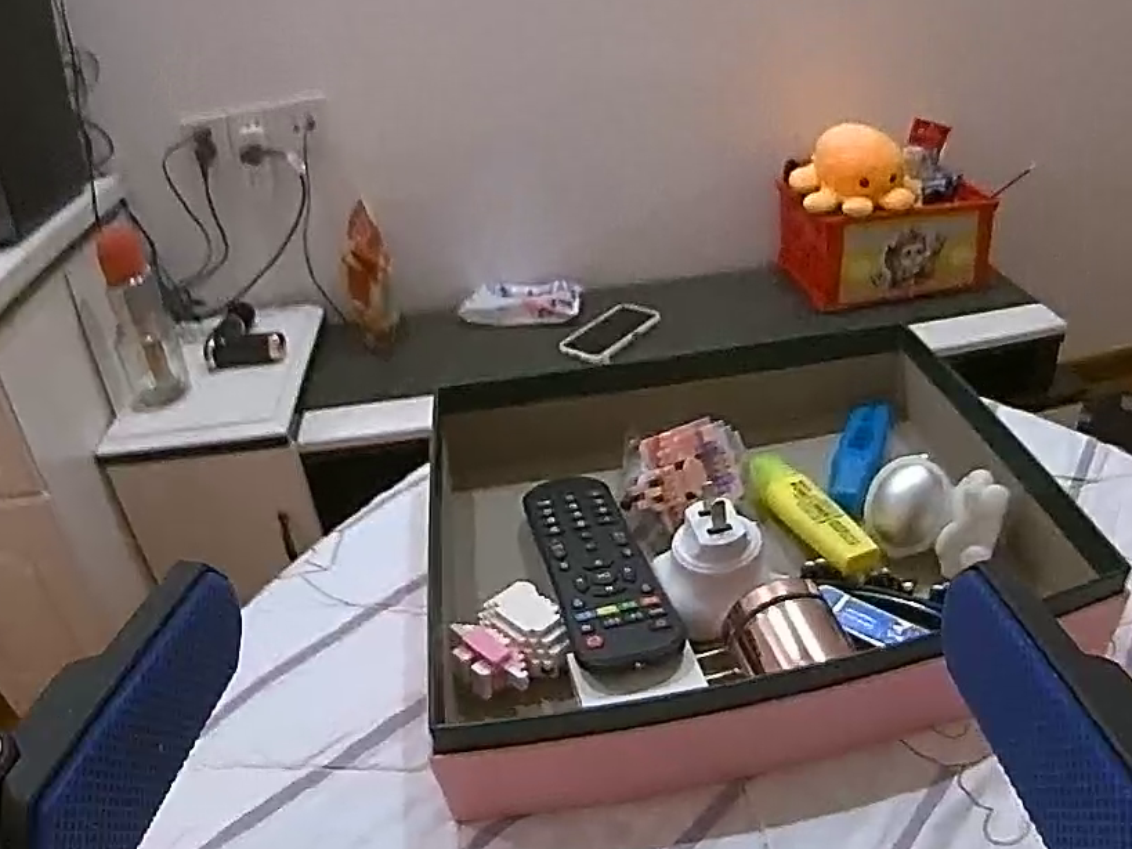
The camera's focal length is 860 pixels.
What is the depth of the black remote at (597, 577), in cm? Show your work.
Real span ~ 4.5 cm
Endpoints: (550, 593), (649, 560)
Span in pixels = sqrt((649 - 550)**2 + (593 - 560)**2) = 104 px
Depth = focal length * real span / span in pixels = 860 * 4.5 / 104 = 37.2 cm
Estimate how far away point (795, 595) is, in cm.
31.6
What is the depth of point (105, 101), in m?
1.208
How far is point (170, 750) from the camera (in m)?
0.085
